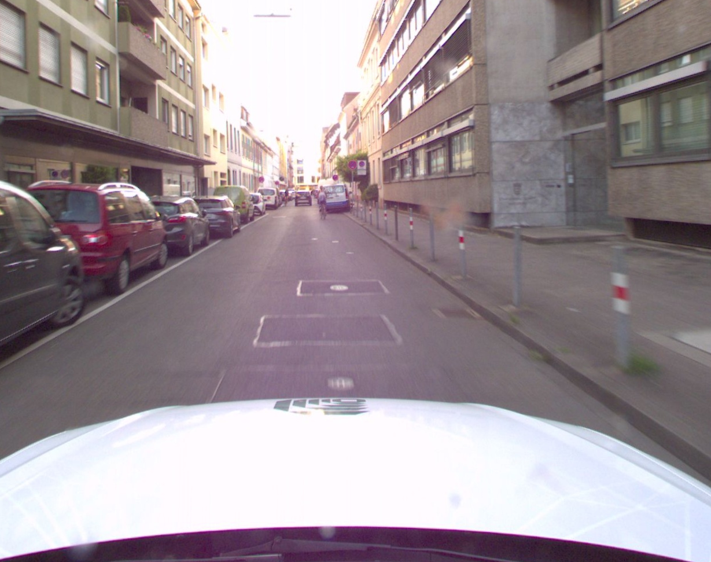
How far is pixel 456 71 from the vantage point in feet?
59.3

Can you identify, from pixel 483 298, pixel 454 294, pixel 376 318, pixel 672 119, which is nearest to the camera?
pixel 376 318

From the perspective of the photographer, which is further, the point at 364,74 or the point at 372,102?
the point at 364,74

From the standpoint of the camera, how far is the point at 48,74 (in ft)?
44.5

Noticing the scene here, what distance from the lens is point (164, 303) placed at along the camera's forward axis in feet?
26.3

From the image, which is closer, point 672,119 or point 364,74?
point 672,119

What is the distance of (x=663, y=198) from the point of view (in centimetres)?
1120

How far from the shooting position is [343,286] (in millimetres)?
9197

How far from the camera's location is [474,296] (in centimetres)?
793

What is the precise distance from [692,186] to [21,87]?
46.7 feet

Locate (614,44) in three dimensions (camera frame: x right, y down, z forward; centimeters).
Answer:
(571, -515, 1219)

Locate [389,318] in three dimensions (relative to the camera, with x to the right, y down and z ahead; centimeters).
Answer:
(39, 42, 703)

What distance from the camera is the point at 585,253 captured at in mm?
11370

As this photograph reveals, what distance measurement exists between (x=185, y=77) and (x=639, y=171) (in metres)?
24.4

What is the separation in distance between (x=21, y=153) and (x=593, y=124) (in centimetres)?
1501

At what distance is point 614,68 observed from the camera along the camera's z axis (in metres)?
12.3

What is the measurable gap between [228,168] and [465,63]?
29.2m

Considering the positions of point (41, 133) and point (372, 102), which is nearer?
point (41, 133)

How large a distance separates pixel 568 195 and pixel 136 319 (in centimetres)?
1295

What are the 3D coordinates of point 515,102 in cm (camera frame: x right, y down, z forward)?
(454, -500, 1573)

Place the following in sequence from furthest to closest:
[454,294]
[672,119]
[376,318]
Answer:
[672,119] > [454,294] > [376,318]

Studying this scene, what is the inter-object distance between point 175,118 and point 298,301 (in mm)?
22366

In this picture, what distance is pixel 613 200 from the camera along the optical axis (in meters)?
13.0
